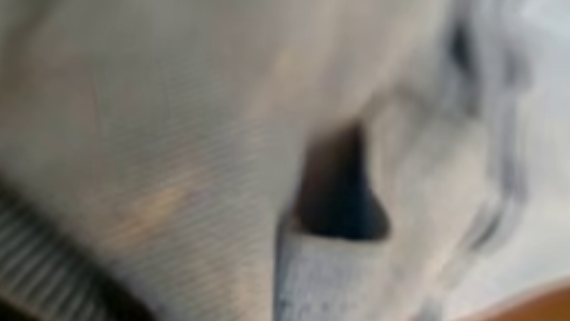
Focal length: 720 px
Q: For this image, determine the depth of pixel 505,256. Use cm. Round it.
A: It's roughly 28 centimeters from the lens.
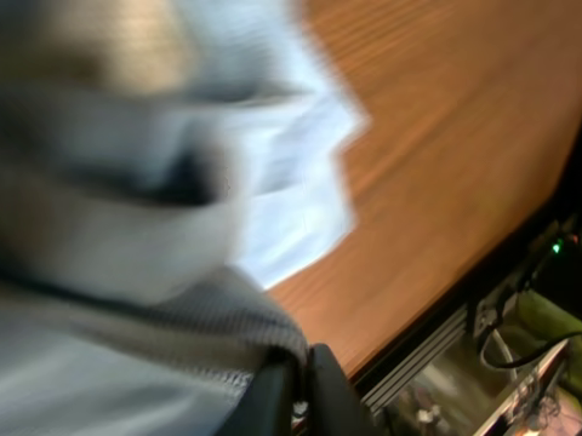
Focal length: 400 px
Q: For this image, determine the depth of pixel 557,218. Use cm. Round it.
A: It's roughly 38 centimeters from the lens.
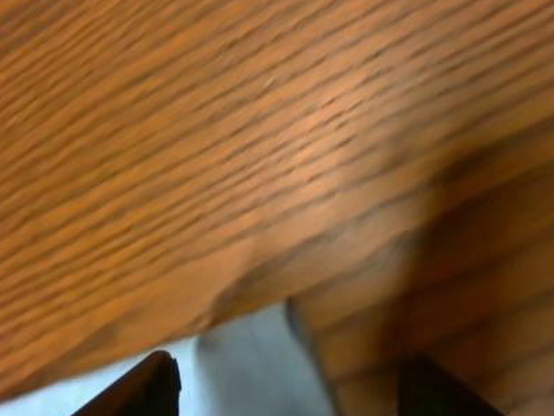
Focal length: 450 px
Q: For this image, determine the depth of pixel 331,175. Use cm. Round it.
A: It's roughly 10 centimeters from the lens.
